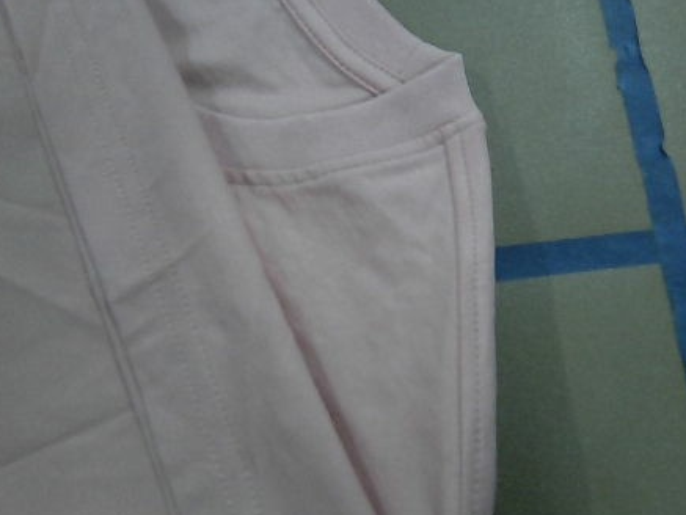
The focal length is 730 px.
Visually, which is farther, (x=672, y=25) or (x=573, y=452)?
(x=672, y=25)

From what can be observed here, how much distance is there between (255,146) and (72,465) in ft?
0.325

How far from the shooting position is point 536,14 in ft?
0.718

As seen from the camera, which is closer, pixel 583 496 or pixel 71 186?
pixel 583 496

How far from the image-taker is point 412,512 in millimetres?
179

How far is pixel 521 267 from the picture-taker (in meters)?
0.200

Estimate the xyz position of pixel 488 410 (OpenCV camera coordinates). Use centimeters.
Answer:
(3.7, 3.8, 18.2)

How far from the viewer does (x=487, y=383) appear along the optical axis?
7.23 inches

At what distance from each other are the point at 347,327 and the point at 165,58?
0.098 m

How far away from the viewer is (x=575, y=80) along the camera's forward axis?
0.697ft

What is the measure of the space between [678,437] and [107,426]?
0.151 m

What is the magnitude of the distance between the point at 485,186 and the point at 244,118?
7.4 centimetres

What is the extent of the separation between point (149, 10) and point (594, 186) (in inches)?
5.75

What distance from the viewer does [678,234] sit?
0.199m

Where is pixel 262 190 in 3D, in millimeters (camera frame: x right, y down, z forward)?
(-23, -19, 211)

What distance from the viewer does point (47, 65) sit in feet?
0.732

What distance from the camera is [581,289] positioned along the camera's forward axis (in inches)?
7.78

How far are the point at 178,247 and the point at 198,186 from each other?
0.018 m

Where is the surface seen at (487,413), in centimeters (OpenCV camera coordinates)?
(3.6, 3.9, 18.1)

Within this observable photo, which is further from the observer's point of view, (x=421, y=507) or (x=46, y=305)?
(x=46, y=305)

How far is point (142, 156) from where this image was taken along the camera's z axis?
21.3cm
